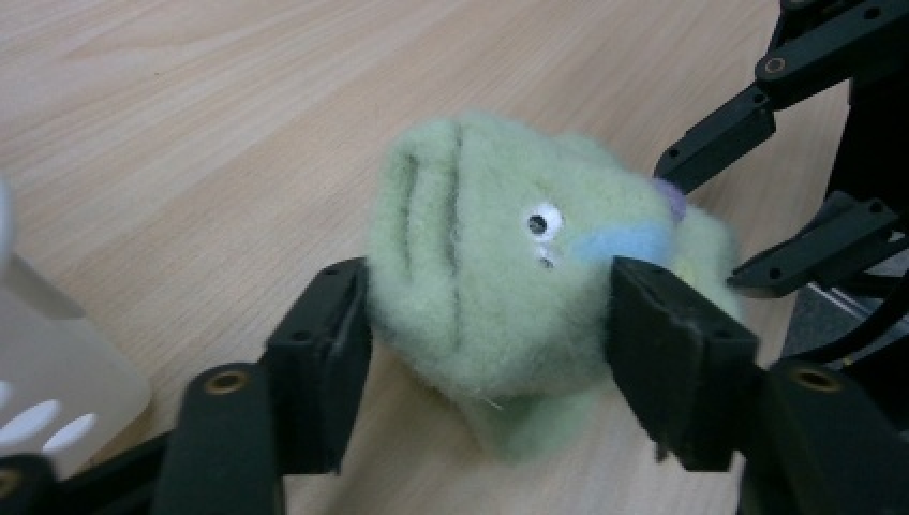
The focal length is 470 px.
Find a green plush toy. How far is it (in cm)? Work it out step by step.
Pixel: (513, 209)
Edges: (416, 372), (627, 170)
Size in the image = sqrt((627 - 416)^2 + (372 - 170)^2) = 292 px
Actual size ≈ 6.2 cm
Depth = focal length * actual size / size in the image = 470 * 6.2 / 292 = 10.0 cm
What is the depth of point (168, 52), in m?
0.170
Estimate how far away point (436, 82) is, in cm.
19.4
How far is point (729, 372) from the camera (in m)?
0.064
